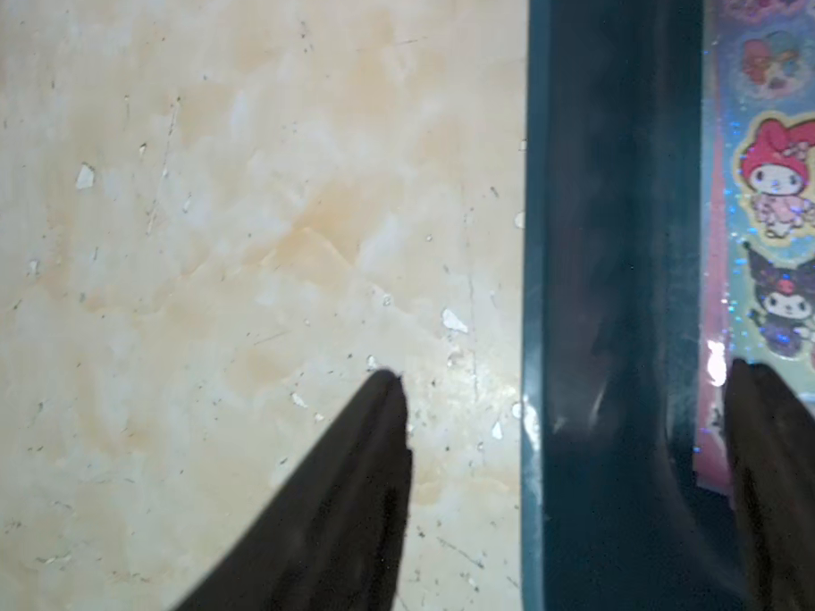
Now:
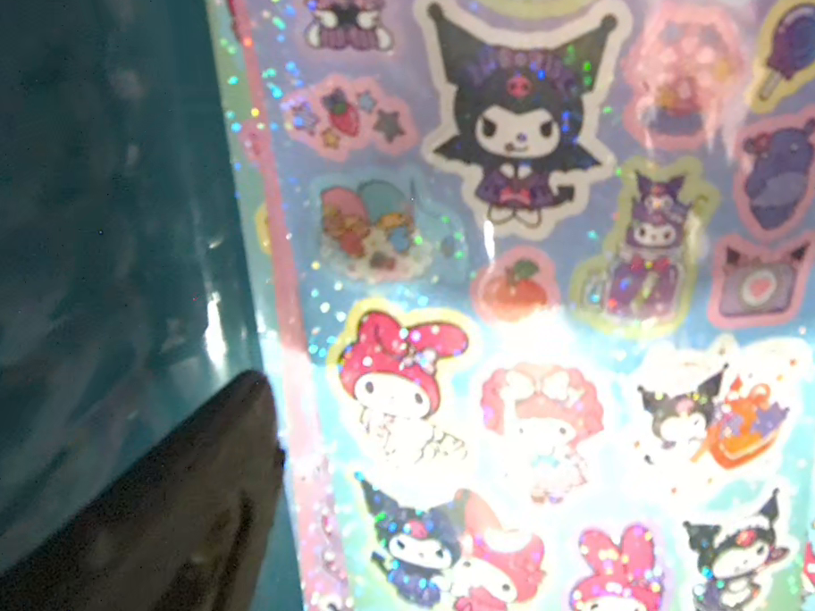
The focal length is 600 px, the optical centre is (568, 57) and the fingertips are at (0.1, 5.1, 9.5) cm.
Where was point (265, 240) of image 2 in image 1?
[708, 81]
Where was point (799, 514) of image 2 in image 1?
out of view
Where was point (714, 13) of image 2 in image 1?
out of view
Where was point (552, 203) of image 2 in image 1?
out of view
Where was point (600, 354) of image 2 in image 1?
out of view
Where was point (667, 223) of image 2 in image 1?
out of view
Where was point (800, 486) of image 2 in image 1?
out of view
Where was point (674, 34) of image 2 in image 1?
out of view
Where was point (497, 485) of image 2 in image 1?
out of view
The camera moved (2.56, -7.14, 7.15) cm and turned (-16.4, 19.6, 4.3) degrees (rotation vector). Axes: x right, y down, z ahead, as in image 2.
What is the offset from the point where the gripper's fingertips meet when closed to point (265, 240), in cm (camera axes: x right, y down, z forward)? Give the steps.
In image 1: (708, 81)
Lens distortion: small
Without the rotation = (708, 81) rotated by (16.4, -19.6, -4.3) degrees = (495, -97)
Parallax in y = -97 - 240 = -337 px
Pixels from centre = -97 - 57 = -154 px
Depth = (focal length * move down - pixels from centre * move ahead) / parallax = (600 * (-7.14) - (-154) * 7.15) / (-337) = (-4284 - (-1101.1)) / (-337) = -3182.9 / (-337) = 9.4 cm
Right of the camera ~ -4.8 cm
Down from the camera ~ 2.7 cm
Offset = (right, down, depth) - fingertips = (-4.8, 2.7, 9.4) - (0.1, 5.1, 9.5) = (-4.9, -2.4, -0.1) cm
Would closing now pinch that exact spot? no
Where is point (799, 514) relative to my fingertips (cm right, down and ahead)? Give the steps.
In image 1: out of view, so can't triangulate
Depth by eye ~ 10.4 cm
Right of the camera ~ 4.0 cm
Down from the camera ~ 7.4 cm
Offset = (right, down, depth) - fingertips = (4.0, 7.4, 10.4) - (0.1, 5.1, 9.5) = (3.9, 2.3, 0.9) cm
Would closing now pinch that exact spot? no
